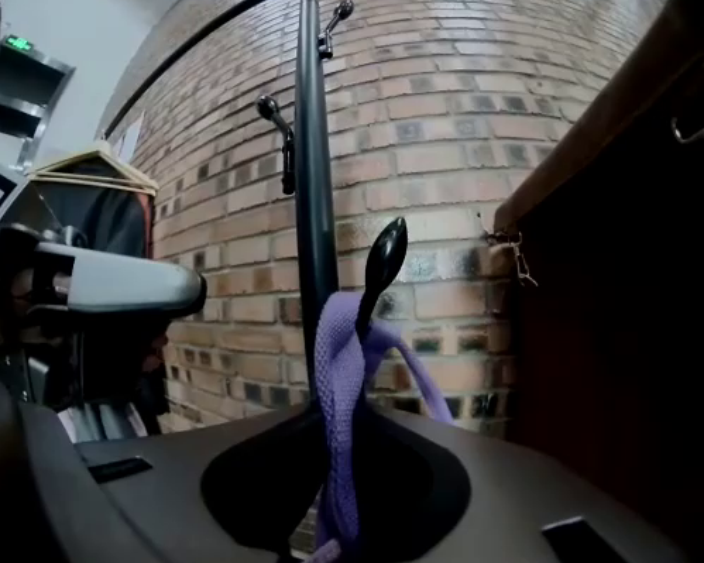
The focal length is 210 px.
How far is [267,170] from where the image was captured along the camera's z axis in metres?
0.415

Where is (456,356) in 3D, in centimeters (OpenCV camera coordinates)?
(17.2, 12.2, 32.2)

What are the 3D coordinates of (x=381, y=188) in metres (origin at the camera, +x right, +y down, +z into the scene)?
(0.052, -0.163, 0.356)

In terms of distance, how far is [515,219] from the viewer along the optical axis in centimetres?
17.4

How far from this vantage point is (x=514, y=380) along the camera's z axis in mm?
295

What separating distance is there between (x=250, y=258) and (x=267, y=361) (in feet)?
0.716

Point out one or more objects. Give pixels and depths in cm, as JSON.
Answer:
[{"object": "pole", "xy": [311, 179], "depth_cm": 12.3}, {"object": "purple strap", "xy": [342, 392], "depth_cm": 9.8}, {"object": "black hook", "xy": [383, 264], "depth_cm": 11.4}]

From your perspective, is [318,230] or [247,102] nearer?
[318,230]

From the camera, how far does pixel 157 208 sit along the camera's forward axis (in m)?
0.526

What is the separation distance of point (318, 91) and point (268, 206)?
31.6 cm

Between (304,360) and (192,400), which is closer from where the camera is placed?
(304,360)

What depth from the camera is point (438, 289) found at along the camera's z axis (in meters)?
0.331

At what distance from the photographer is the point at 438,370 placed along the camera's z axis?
32.8cm

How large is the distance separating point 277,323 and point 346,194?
0.281 m

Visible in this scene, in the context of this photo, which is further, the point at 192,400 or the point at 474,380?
the point at 192,400

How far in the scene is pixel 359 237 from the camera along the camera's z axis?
1.192ft

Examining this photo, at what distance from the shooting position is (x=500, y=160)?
30.6 centimetres

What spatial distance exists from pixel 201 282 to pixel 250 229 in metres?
0.346
